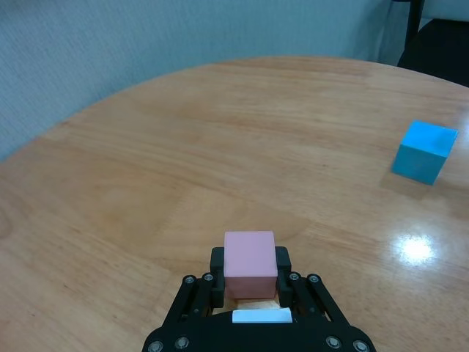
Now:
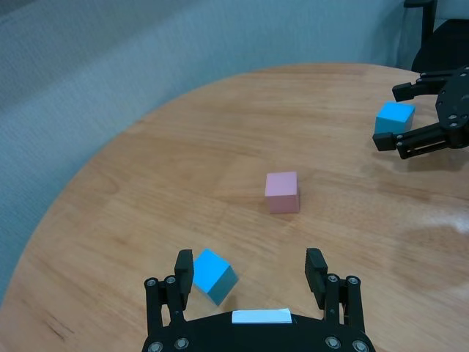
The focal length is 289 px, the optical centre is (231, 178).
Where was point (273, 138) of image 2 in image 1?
[245, 162]
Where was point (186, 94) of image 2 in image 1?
[131, 88]
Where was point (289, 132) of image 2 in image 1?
[268, 154]
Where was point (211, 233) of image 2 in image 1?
[139, 329]
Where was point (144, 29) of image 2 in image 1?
out of view
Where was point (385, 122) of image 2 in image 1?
[413, 153]
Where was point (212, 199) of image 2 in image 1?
[147, 262]
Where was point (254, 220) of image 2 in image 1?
hidden
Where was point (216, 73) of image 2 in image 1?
[175, 62]
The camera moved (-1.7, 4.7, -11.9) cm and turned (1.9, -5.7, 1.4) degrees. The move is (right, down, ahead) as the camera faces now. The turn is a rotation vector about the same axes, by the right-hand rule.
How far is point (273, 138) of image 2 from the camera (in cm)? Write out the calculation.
Same point in image 1: (245, 162)
Lens distortion: small
With the camera's turn undone = (245, 162) rotated by (-1.9, 5.7, -1.4) degrees = (274, 171)
Parallax in y = 171 - 138 = 33 px
Pixels from centre = 171 - 178 = -7 px
Depth = (focal length * move down - pixels from centre * move ahead) / parallax = (289 * 4.7 - (-7) * (-11.9)) / 33 = (1358.3 - 83.3) / 33 = 1275 / 33 = 38.6 cm
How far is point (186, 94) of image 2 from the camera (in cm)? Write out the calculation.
Same point in image 1: (131, 88)
Lens distortion: small
With the camera's turn undone = (131, 88) rotated by (-1.9, 5.7, -1.4) degrees = (161, 103)
Parallax in x = 161 - 186 = -25 px
Pixels from centre = 161 - 231 = -70 px
Depth = (focal length * move right - pixels from centre * move ahead) / parallax = (289 * (-1.7) - (-70) * (-11.9)) / (-25) = (-491.3 - 833) / (-25) = -1324.3 / (-25) = 53.0 cm
